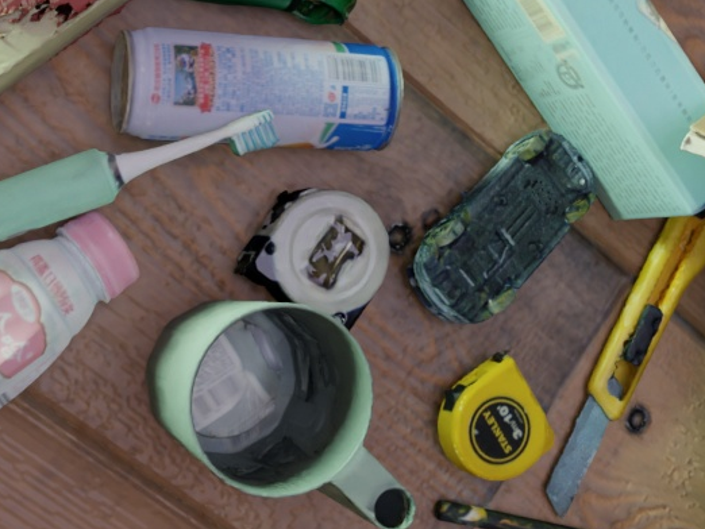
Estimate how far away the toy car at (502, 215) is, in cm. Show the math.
Edges: (427, 308), (581, 155)
Real span ≈ 11.5 cm
Span in the image = √((581 − 427)² + (308 − 155)²) = 217 px
Focal length ≈ 1240 px
Depth = focal length × real span ÷ span in the image = 1240 × 11.5 ÷ 217 = 65.7 cm
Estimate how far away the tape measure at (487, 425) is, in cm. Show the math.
Edges: (461, 376), (519, 476)
Real span ≈ 6.1 cm
Span in the image = √((519 − 461)² + (476 − 376)²) = 116 px
Depth = focal length × real span ÷ span in the image = 1240 × 6.1 ÷ 116 = 65.2 cm
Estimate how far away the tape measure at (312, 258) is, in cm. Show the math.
Edges: (267, 214), (380, 286)
Real span ≈ 6.7 cm
Span in the image = √((380 − 267)² + (286 − 214)²) = 134 px
Depth = focal length × real span ÷ span in the image = 1240 × 6.7 ÷ 134 = 62.0 cm
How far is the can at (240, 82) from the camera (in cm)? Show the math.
Edges: (112, 82), (401, 95)
Real span ≈ 14.0 cm
Span in the image = √((401 − 112)² + (95 − 82)²) = 289 px
Depth = focal length × real span ÷ span in the image = 1240 × 14.0 ÷ 289 = 60.1 cm
